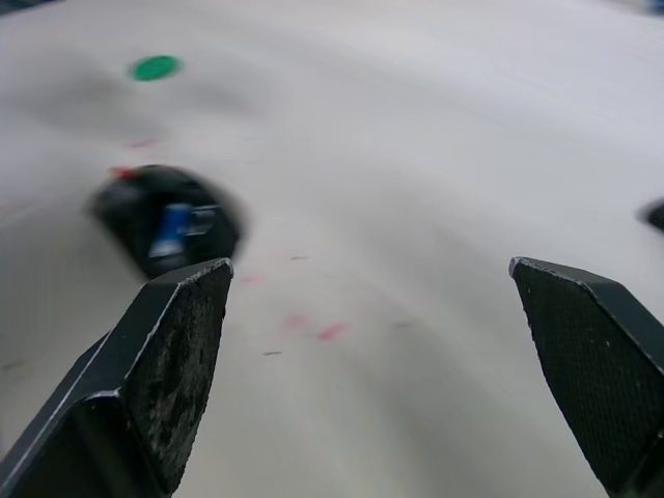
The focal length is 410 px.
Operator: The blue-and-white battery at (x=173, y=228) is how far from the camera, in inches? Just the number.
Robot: 8.2
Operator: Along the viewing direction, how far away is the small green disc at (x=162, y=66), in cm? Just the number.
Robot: 41.4
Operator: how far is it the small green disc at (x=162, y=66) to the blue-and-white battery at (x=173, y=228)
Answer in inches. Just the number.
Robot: 11.2
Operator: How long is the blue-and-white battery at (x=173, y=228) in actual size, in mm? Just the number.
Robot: 30
